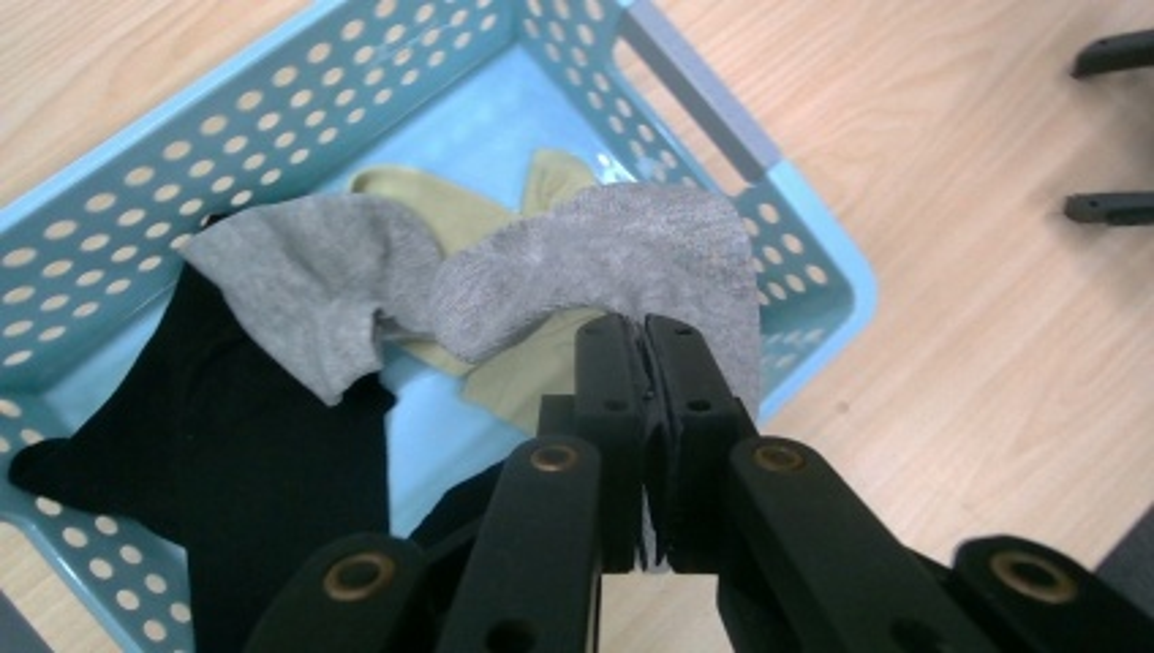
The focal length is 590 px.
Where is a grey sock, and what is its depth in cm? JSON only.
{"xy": [322, 262], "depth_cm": 24.4}
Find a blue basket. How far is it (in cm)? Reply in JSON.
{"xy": [447, 85], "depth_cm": 28.8}
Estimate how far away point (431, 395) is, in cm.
27.1
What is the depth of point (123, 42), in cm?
27.5
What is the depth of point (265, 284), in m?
0.225
